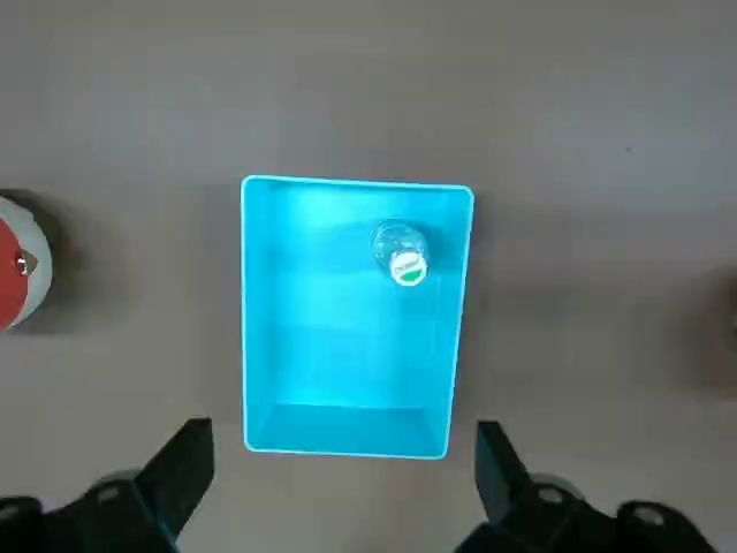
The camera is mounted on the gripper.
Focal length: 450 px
* **the lid at (408, 265) distance along gripper axis:** 10 inches.
